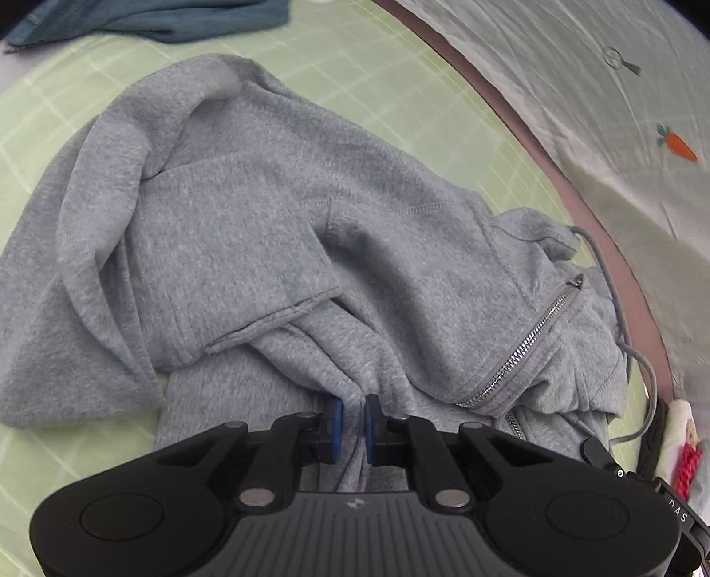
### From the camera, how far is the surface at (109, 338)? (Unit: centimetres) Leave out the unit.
9.9

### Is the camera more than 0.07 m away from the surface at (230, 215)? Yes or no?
yes

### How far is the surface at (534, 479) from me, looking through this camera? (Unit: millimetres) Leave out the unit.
60

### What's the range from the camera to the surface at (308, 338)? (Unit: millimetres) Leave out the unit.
147

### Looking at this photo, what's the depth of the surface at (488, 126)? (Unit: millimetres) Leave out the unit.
338

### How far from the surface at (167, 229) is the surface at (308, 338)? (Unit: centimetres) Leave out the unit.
8.4

